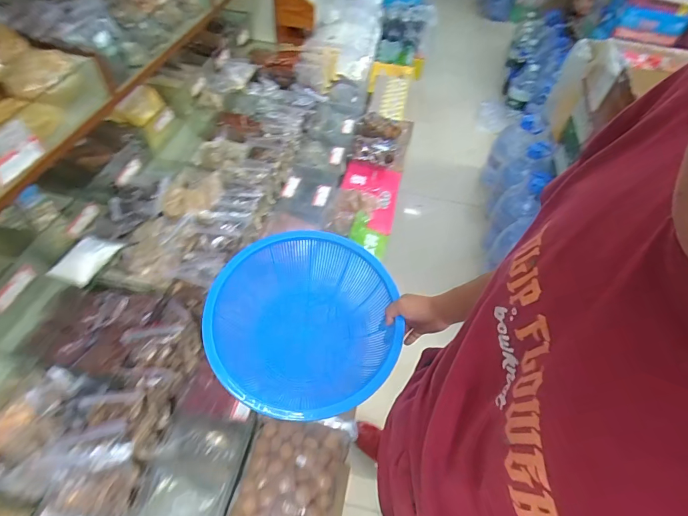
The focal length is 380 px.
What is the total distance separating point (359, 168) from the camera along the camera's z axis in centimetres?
128.2

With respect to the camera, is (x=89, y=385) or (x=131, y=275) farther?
(x=131, y=275)

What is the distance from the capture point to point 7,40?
63.7cm

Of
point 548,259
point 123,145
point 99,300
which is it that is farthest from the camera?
point 123,145

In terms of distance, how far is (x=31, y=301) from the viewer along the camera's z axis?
2.459 feet

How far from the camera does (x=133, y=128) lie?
0.96m

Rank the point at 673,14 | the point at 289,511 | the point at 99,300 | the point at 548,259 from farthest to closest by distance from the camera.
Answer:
the point at 673,14 → the point at 99,300 → the point at 289,511 → the point at 548,259

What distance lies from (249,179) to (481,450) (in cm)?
87.7

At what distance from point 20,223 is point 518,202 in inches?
64.73

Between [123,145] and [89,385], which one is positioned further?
[123,145]

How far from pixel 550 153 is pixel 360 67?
0.92 metres

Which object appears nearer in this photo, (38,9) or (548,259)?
(548,259)

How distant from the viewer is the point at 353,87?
1.50 metres

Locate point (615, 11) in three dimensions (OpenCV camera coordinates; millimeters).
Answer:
(1379, -1257, 1939)

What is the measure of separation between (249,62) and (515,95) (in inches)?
68.97

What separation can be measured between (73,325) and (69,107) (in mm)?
433

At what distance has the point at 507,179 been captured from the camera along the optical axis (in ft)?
5.70

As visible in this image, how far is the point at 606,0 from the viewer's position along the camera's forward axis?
1949mm

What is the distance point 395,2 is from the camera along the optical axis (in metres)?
2.01

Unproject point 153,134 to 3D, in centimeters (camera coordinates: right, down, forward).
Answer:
(-51.9, -33.6, 103.6)

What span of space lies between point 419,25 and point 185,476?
2.22 m

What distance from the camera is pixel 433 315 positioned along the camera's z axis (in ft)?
2.16

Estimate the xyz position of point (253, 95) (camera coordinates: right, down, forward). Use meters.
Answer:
(-0.318, -0.567, 1.330)
